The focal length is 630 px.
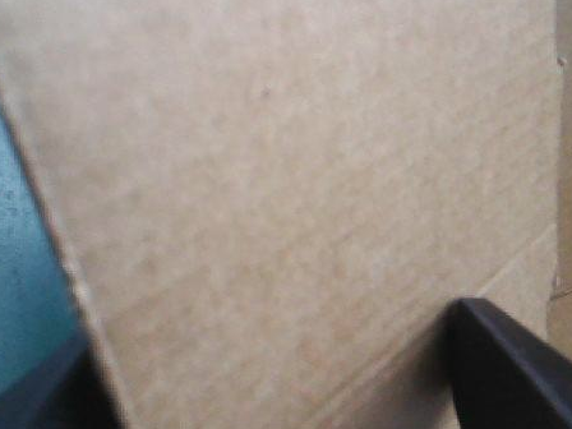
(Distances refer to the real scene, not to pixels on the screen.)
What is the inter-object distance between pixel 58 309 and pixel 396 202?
24.7cm

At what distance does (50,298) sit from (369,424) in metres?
0.237

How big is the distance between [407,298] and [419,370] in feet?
0.053

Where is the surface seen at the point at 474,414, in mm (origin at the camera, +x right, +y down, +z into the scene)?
(32, 34, 111)

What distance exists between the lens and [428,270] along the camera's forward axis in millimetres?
113

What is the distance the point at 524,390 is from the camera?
3.54 inches

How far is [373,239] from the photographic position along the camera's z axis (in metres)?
0.101

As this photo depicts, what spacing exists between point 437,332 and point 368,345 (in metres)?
0.020

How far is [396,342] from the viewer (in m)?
0.111

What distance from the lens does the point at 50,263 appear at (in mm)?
314

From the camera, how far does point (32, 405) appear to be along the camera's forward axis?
0.086m

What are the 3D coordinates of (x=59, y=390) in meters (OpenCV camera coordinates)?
(-0.031, 0.024, 0.089)

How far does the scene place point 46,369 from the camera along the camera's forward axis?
9.5cm

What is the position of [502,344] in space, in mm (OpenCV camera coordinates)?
(33, 20, 98)

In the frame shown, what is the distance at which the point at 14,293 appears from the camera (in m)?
0.304

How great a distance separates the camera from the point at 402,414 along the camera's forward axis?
0.384 ft

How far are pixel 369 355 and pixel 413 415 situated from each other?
0.071 ft
